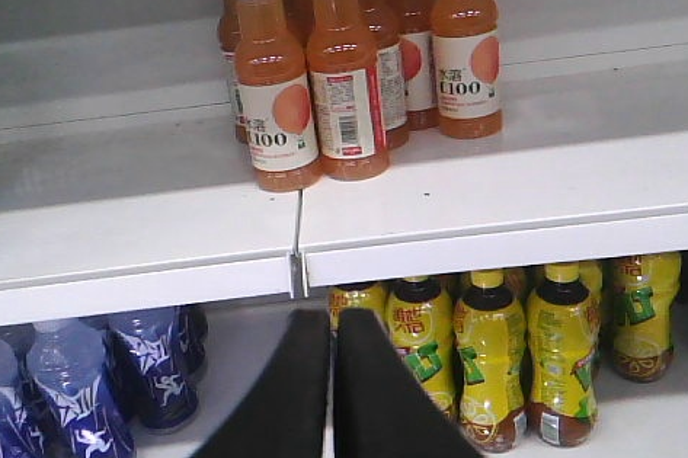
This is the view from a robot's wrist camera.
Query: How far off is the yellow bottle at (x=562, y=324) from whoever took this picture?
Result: 0.67 metres
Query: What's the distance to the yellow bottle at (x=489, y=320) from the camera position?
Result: 0.68 metres
